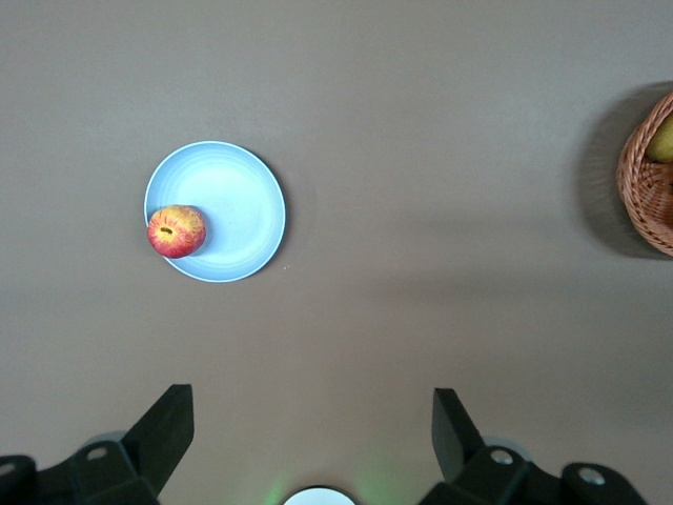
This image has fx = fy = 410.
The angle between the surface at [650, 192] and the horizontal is 3°.
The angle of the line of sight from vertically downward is 12°.
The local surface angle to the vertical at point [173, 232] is 87°.
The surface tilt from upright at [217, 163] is 78°.
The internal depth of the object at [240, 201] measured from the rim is 17 mm.
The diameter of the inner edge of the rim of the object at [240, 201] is 186 mm.
